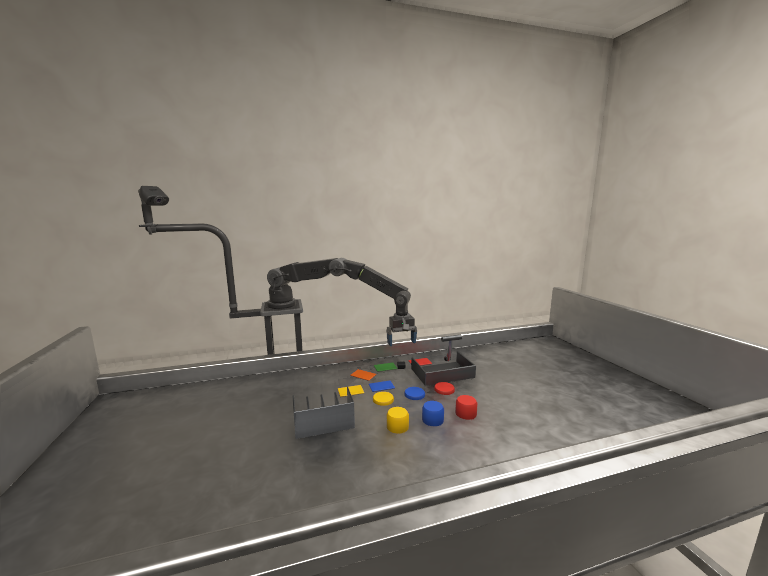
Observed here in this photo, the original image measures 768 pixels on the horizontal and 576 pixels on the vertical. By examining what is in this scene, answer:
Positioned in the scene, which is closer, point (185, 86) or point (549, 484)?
point (549, 484)

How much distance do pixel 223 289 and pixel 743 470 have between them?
11.278 ft

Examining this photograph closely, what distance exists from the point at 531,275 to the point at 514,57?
2.391 m

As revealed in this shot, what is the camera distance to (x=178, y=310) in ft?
10.473

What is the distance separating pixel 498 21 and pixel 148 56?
10.562 ft

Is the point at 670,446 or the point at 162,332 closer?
the point at 670,446

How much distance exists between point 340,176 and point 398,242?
89.2 centimetres

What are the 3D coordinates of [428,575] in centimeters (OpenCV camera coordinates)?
(6.9, 44.3, 52.9)

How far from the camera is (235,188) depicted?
3.105 meters

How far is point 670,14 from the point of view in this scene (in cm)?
329.3

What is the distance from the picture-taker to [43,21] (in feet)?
8.237

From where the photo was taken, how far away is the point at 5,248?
2.734m

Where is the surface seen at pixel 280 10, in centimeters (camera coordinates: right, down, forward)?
(-87.8, -235.3, 290.8)

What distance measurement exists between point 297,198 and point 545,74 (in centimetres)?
299.3

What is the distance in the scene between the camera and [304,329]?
357.4 centimetres

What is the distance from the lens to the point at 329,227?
341.8cm

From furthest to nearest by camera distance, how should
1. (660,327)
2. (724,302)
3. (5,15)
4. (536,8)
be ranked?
(536,8)
(724,302)
(5,15)
(660,327)

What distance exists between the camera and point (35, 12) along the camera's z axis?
248.9cm

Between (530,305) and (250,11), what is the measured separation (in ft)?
13.665

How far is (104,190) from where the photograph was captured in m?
2.834

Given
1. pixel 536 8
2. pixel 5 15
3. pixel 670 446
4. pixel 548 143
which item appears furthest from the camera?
pixel 548 143

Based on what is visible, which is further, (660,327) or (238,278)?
(238,278)

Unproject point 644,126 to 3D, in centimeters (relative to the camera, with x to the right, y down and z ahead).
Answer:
(273.2, -169.4, 359.6)
